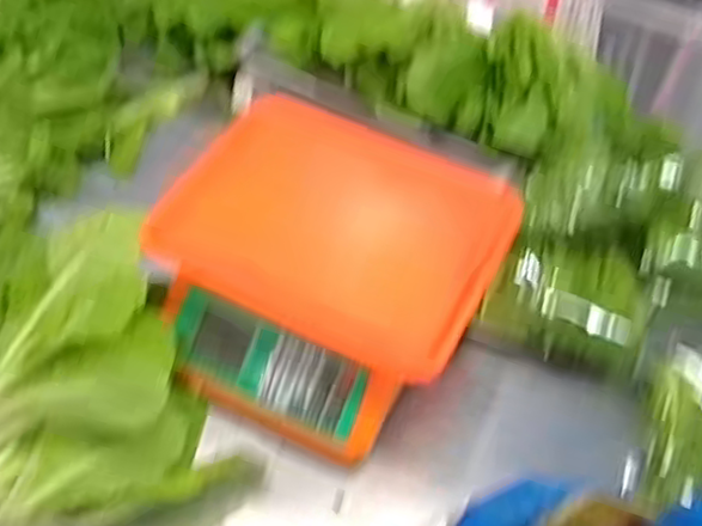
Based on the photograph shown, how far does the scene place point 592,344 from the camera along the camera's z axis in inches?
29.51

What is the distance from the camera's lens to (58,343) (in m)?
0.677

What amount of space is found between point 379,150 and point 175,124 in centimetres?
35.9

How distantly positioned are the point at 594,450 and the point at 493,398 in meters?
0.101

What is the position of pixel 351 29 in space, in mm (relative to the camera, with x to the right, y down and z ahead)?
(0, -242, 849)

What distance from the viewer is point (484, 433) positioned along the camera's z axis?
74.9 centimetres

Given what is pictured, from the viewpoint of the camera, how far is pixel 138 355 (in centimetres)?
67.1

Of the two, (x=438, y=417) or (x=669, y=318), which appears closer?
(x=438, y=417)

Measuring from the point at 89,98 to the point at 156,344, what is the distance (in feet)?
1.303

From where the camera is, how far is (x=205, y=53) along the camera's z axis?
1006 millimetres

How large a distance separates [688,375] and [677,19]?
1.862 ft

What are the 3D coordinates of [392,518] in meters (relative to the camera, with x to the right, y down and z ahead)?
(0.036, 0.218, 0.699)

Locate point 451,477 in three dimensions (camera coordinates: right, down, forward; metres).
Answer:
(0.088, 0.188, 0.719)

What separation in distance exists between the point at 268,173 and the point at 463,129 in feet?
0.689

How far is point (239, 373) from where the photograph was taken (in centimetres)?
73.6

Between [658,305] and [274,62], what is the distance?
0.476 m

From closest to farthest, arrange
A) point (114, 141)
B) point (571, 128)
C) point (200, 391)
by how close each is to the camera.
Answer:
point (200, 391) → point (571, 128) → point (114, 141)

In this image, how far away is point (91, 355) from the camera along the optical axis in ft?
2.208

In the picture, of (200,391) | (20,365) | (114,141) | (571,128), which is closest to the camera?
(20,365)

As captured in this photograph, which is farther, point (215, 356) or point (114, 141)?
point (114, 141)

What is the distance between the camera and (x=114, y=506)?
653 millimetres

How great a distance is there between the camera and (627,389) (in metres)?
0.769

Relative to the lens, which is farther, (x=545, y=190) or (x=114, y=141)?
(x=114, y=141)
